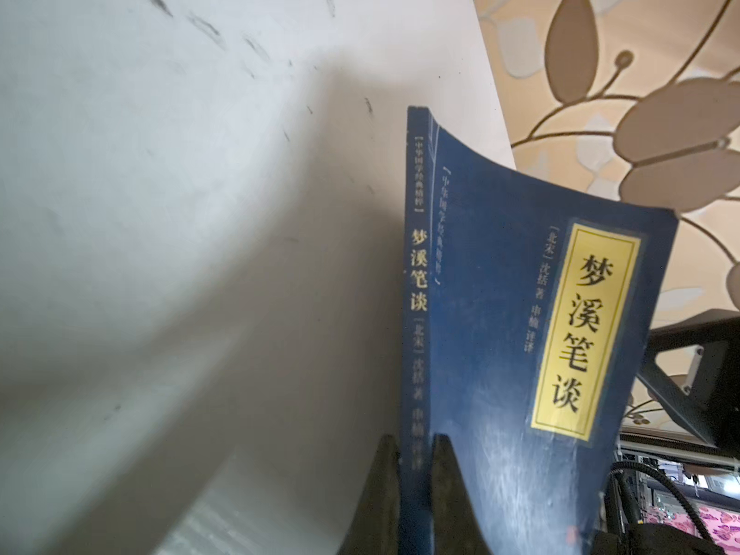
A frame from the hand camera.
Please work out how wide the yellow label at <600, 255> is. Measure in centimetres.
3.1cm
I'm curious how long the yellow label at <600, 255> is. Measure in centimetres.
9.4cm
Depth estimate for the yellow label at <600, 255>, please. Measure in centimetres.
15.3cm
